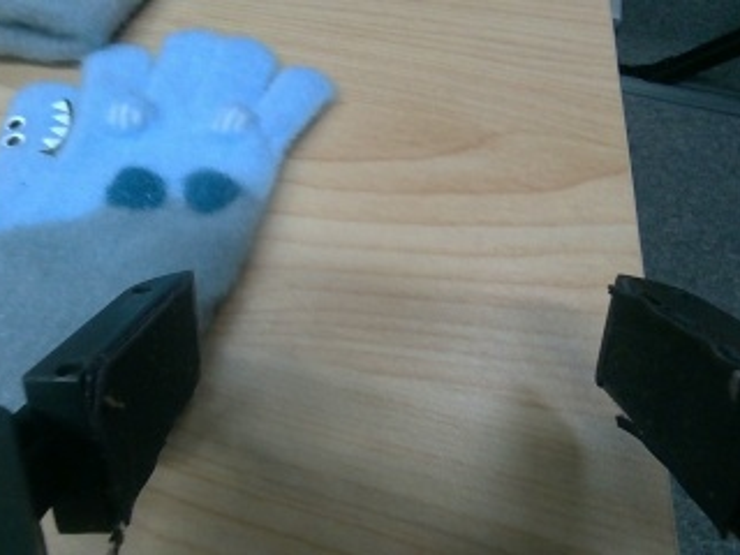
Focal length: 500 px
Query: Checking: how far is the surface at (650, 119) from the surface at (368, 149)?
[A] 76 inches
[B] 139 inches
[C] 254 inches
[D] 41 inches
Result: D
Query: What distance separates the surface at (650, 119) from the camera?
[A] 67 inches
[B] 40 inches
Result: B
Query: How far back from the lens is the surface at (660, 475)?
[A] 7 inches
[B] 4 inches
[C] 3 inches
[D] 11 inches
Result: B
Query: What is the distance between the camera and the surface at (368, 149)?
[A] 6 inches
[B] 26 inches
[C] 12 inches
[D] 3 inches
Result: A
